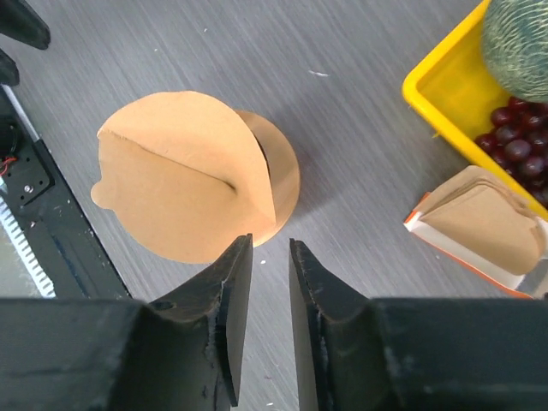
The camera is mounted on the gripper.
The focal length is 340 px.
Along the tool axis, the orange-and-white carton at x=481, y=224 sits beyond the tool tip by 10.8 cm.
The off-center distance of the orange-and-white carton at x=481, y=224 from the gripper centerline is 19.9 cm right.
